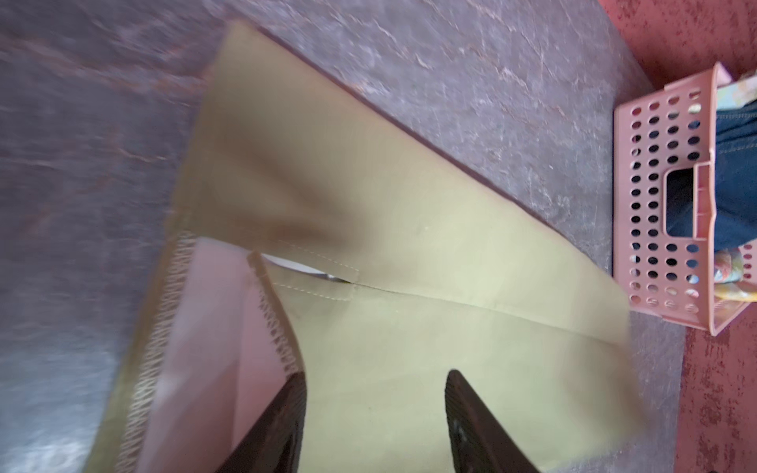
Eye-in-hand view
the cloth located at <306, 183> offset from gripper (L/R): 3.7 cm left
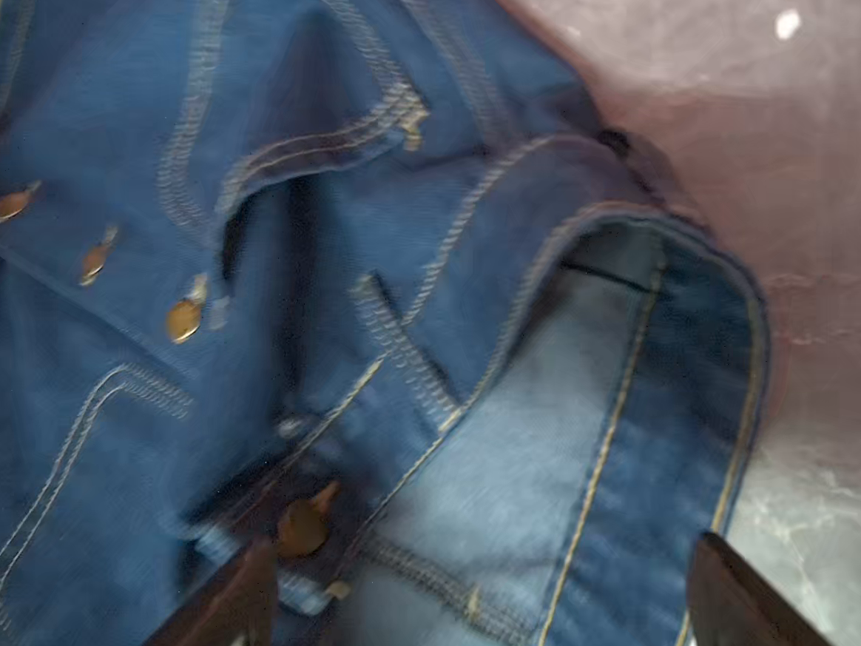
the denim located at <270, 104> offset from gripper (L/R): 8.2 cm left
